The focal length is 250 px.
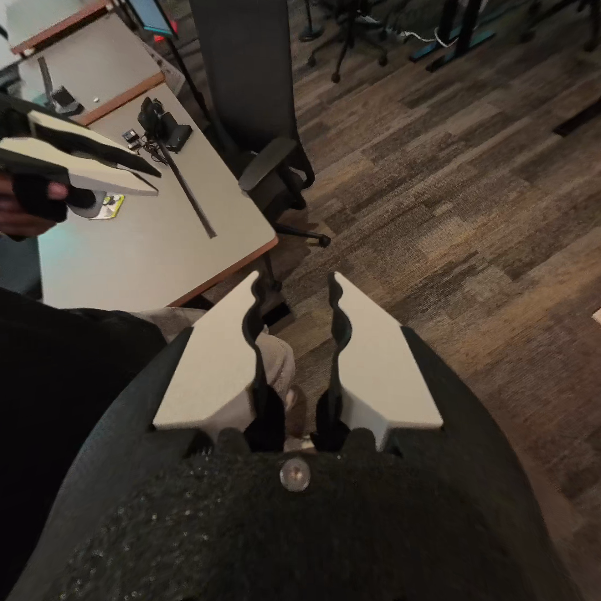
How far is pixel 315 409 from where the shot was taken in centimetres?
115.8

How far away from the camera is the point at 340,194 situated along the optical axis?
5.342 feet

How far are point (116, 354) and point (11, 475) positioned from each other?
13.4cm

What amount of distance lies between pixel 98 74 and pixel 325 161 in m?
1.386

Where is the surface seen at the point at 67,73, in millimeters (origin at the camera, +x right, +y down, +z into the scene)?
(-1389, -1353, 1503)

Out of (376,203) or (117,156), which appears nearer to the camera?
(117,156)

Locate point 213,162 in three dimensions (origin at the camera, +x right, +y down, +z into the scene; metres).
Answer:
(-0.325, -0.516, 0.946)

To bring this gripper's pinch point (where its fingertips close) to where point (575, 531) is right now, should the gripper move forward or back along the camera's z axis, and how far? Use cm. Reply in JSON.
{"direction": "forward", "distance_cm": 69.5}

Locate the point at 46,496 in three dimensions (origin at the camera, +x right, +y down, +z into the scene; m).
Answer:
(-0.163, 0.126, 0.162)

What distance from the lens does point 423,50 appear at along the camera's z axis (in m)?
1.970

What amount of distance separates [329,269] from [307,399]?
2.279 ft

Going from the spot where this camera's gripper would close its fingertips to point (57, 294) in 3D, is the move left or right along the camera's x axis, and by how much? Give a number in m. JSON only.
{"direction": "left", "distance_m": 0.804}

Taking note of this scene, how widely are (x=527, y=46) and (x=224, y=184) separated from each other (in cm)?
251.6

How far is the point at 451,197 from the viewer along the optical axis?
57.09 inches

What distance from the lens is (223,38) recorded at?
0.874 m

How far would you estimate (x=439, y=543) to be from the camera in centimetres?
4.1

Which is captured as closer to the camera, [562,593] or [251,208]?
[562,593]

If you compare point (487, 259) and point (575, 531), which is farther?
point (487, 259)

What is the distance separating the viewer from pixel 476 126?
1.614 meters

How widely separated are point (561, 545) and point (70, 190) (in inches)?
60.61

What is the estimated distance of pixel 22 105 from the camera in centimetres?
21.6

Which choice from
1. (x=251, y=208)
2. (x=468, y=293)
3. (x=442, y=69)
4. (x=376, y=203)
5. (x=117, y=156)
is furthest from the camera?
(x=442, y=69)

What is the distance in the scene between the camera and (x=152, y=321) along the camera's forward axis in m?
0.423

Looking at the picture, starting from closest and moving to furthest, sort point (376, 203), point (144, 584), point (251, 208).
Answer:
point (144, 584) < point (251, 208) < point (376, 203)

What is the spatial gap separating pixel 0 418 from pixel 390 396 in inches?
12.34

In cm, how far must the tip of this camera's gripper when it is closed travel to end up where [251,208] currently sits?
73.8

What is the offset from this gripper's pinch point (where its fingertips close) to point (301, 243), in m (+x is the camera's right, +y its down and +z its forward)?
(0.006, -0.334, 1.388)
